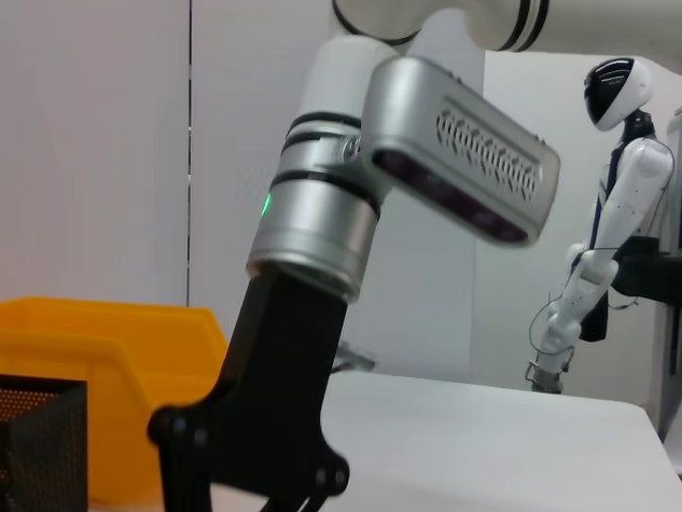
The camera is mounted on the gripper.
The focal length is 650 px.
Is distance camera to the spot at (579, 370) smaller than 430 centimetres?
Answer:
Yep.
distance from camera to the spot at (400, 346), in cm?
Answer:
86.2 centimetres.
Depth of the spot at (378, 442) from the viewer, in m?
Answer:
I'd estimate 0.595 metres.
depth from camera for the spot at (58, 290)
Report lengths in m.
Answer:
About 0.691 metres from the camera.
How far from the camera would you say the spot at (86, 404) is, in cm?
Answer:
Roughly 36.8 centimetres from the viewpoint.
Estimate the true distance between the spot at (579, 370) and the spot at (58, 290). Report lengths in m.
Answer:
roughly 2.117 metres
